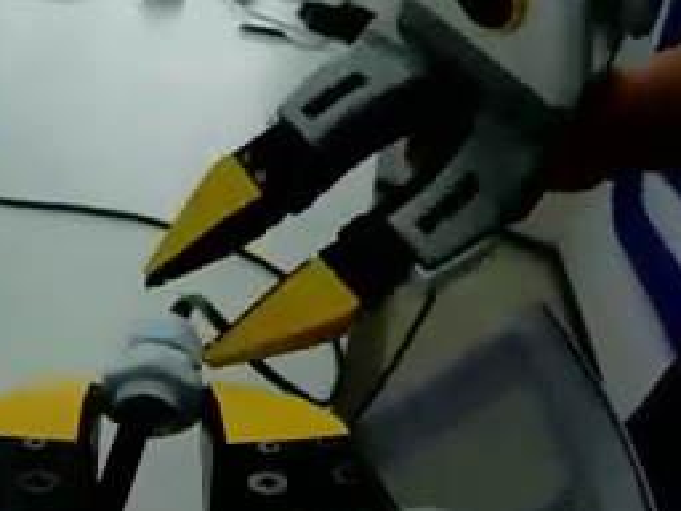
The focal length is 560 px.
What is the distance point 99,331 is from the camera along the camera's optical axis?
14.87 inches

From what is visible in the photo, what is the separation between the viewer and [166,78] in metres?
0.823

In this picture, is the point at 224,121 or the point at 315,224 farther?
the point at 224,121

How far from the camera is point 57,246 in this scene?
1.393 feet

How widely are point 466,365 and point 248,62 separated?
2.829 feet

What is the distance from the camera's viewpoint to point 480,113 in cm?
19.3

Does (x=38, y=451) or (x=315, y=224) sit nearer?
(x=38, y=451)

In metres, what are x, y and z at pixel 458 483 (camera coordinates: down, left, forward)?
(0.133, -0.077, 0.310)

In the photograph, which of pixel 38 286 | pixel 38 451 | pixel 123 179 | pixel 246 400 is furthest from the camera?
pixel 123 179

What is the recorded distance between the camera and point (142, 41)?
94.4cm

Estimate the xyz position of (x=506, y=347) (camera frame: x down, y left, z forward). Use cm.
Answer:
(5.7, -10.2, 32.7)

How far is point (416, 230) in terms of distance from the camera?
0.178m

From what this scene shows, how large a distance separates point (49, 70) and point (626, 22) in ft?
2.514

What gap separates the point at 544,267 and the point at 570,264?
0.512 feet

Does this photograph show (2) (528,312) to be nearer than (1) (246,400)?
No

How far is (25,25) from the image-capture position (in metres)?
0.805

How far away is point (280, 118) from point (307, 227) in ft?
1.339

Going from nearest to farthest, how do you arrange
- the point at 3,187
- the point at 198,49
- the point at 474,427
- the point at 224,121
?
the point at 474,427 → the point at 3,187 → the point at 224,121 → the point at 198,49

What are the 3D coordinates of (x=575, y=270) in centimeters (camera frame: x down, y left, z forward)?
(11.6, -109.8, 245.4)

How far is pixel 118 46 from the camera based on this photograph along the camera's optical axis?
2.874 feet

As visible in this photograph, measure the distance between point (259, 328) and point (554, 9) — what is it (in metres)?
0.126

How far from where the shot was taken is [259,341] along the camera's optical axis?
0.167m

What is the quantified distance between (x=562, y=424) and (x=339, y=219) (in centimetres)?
41.2
